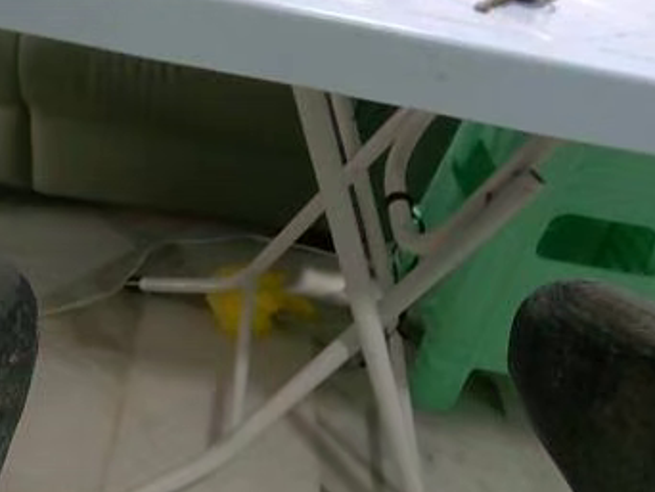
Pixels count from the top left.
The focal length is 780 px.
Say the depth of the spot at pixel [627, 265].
112.0 cm
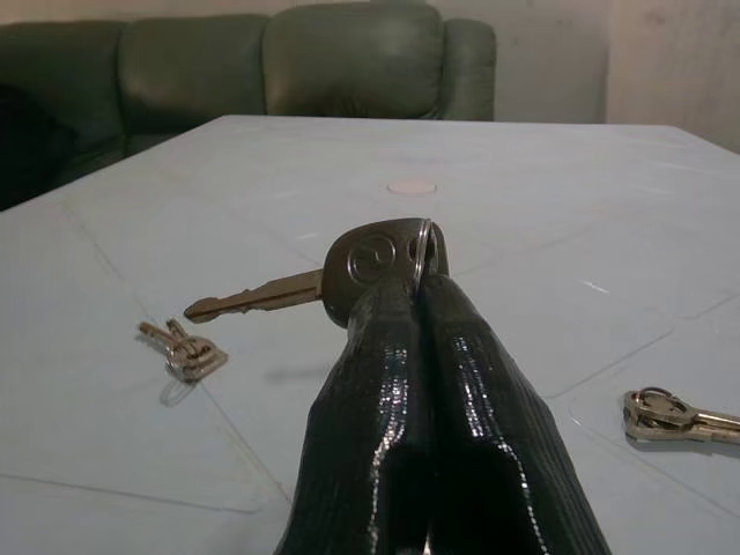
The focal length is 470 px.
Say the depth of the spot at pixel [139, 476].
15.6 cm
